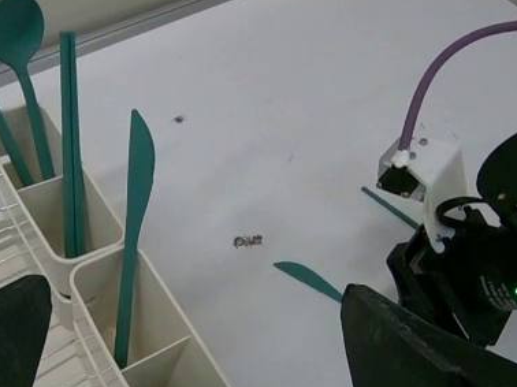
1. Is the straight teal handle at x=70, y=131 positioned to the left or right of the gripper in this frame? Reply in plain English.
Compared with the jaws, the straight teal handle at x=70, y=131 is off to the left.
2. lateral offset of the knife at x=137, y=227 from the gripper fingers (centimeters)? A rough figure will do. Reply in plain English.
Lining my fingers up with the knife at x=137, y=227 takes a sideways move of 4 cm to the left.
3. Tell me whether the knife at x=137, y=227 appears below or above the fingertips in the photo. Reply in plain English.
In the photo, the knife at x=137, y=227 is above the fingertips.
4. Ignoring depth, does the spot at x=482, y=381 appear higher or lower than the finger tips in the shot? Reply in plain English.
The spot at x=482, y=381 is lower in the shot.
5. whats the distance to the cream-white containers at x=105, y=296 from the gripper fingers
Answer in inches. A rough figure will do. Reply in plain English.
The separation between the fingertips and the cream-white containers at x=105, y=296 measures 7 in.
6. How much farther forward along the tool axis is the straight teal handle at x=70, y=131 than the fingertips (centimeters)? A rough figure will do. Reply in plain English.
The forward distance from the fingertips along the approach axis to the straight teal handle at x=70, y=131 is 17 cm.
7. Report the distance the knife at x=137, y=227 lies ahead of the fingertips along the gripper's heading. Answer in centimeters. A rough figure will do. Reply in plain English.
Along the gripper's pointing direction, the knife at x=137, y=227 lies ahead of the fingertips by 11 cm.
